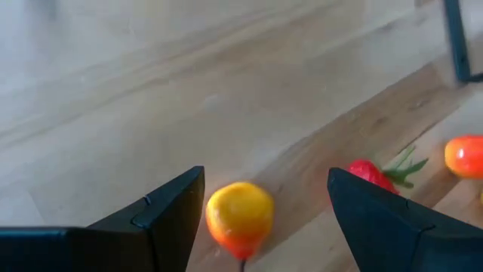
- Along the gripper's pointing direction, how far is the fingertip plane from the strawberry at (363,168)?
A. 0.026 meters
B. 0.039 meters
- A
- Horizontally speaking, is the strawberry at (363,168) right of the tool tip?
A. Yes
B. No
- A
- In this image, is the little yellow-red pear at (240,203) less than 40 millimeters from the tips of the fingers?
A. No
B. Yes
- B
